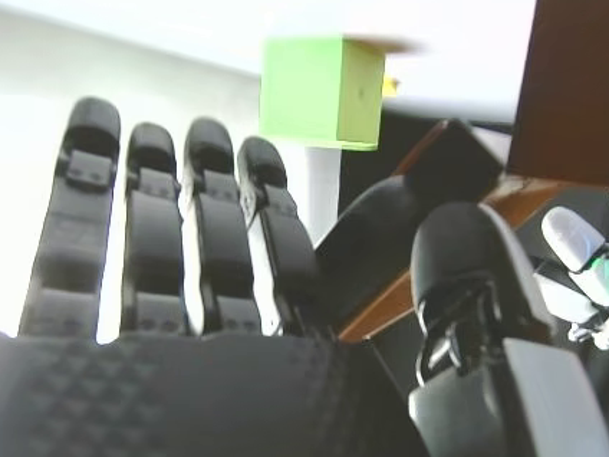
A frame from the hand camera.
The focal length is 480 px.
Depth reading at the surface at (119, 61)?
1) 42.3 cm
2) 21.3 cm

1) 42.3 cm

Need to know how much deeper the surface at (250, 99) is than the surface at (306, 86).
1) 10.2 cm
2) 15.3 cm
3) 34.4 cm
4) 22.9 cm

4) 22.9 cm

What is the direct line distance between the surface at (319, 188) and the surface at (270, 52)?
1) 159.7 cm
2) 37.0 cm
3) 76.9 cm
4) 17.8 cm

2) 37.0 cm

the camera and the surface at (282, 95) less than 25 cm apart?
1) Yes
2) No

2) No

